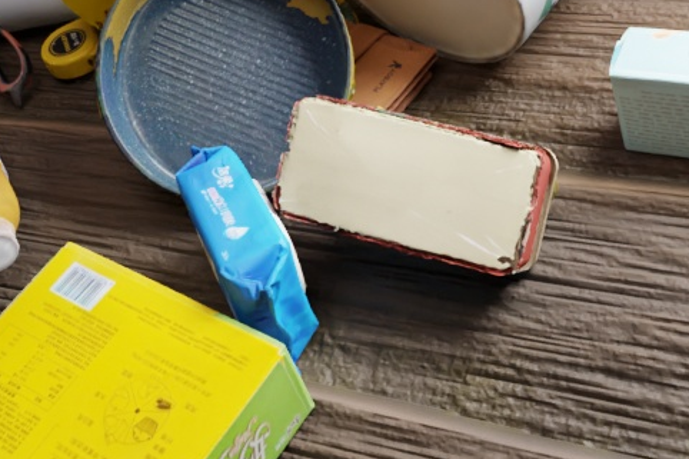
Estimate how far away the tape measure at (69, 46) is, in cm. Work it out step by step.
Opposite edges: (72, 21), (72, 80)
Actual size ≈ 5.3 cm
Size in the image = 80 − 21 = 59 px
Focal length ≈ 1310 px
Distance from the camera = focal length × actual size / size in the image = 1310 × 5.3 / 59 = 117.7 cm
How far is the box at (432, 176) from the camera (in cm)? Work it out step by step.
Opposite edges: (282, 154), (546, 217)
Actual size ≈ 17.6 cm
Size in the image = √((546 − 282)² + (217 − 154)²) = 271 px
Distance from the camera = focal length × actual size / size in the image = 1310 × 17.6 / 271 = 85.1 cm
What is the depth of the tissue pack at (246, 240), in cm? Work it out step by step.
Opposite edges: (204, 146), (296, 361)
Actual size ≈ 15.6 cm
Size in the image = √((296 − 204)² + (361 − 146)²) = 234 px
Distance from the camera = focal length × actual size / size in the image = 1310 × 15.6 / 234 = 87.3 cm
